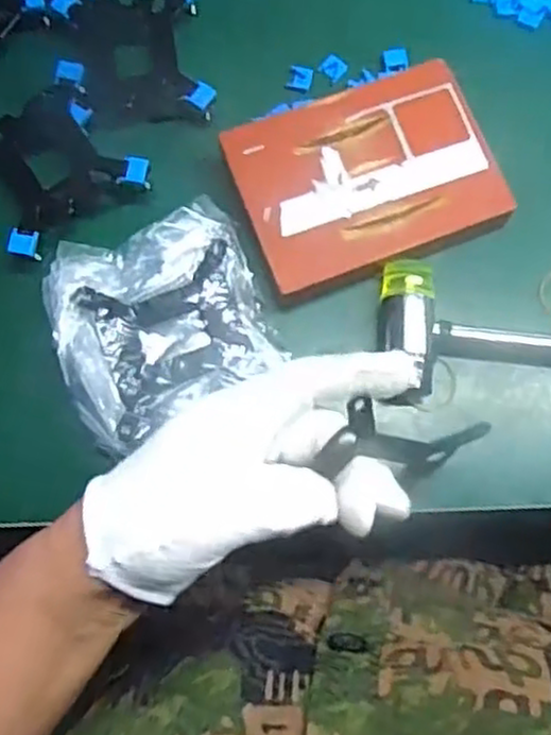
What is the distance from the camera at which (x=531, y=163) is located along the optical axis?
17.61 inches

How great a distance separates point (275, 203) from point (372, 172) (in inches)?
2.20

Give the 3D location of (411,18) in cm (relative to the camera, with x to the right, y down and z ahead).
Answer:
(8.4, -21.5, 46.3)

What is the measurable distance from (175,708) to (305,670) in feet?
0.195

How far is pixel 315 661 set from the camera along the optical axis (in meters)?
0.337

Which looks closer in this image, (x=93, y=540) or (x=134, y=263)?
(x=93, y=540)

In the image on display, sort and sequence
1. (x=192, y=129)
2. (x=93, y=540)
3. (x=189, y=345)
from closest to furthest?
(x=93, y=540)
(x=189, y=345)
(x=192, y=129)

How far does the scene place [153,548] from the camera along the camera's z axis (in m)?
0.309

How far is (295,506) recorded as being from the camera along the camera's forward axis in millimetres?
326

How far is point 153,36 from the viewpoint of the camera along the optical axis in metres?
0.447

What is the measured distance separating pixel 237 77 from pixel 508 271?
197 millimetres

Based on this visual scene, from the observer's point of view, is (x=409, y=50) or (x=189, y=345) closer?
(x=189, y=345)

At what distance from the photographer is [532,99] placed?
45.4 cm

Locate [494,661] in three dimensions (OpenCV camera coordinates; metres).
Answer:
(0.090, 0.120, 0.325)

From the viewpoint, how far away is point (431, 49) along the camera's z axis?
18.08 inches

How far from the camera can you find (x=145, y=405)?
1.326ft

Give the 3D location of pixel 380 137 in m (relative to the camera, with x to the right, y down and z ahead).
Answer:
(0.058, -0.127, 0.420)

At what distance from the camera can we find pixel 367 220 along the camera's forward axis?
413 mm

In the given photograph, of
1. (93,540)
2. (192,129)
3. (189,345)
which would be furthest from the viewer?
(192,129)

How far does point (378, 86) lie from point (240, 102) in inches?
3.29

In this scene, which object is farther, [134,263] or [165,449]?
[134,263]

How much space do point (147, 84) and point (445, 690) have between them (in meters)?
0.350

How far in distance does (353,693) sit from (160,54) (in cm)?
35.4
